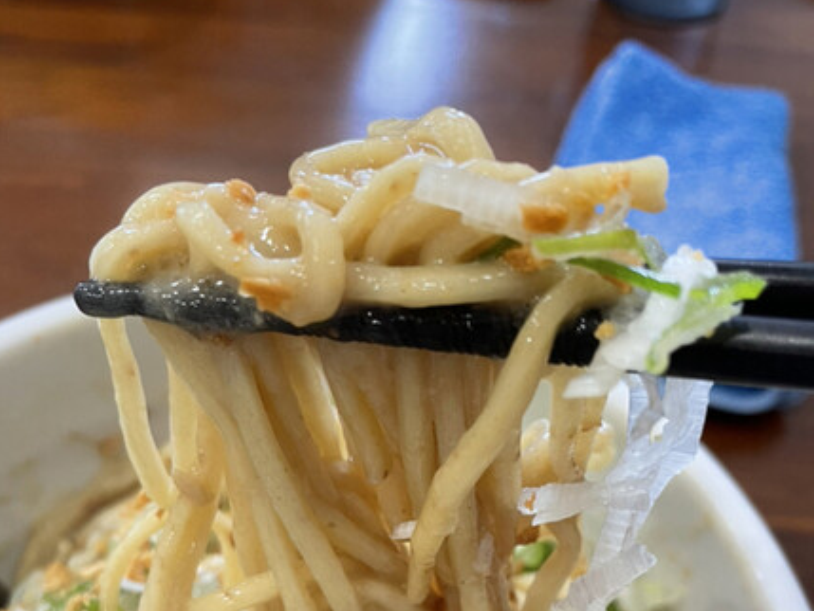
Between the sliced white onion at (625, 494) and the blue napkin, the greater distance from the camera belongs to the blue napkin.
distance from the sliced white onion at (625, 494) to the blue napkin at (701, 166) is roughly 0.286 meters
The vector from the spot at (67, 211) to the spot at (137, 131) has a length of 0.068 meters.
